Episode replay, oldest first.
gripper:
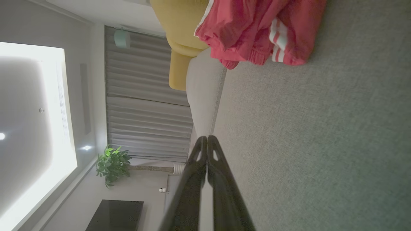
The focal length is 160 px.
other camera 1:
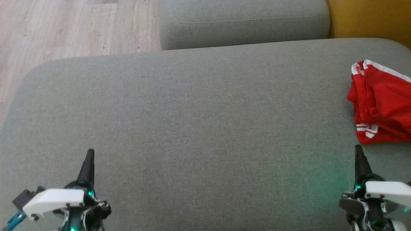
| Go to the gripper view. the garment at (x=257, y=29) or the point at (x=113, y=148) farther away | point at (x=113, y=148) |
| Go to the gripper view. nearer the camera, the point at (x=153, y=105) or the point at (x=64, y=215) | point at (x=64, y=215) |
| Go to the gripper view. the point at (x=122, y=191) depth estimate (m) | 3.11 |
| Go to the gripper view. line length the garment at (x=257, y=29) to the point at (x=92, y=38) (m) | 4.10 |
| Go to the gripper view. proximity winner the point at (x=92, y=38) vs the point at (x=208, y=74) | point at (x=208, y=74) |
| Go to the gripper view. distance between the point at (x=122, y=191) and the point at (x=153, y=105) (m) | 1.99 |
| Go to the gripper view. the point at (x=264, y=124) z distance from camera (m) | 0.20 |
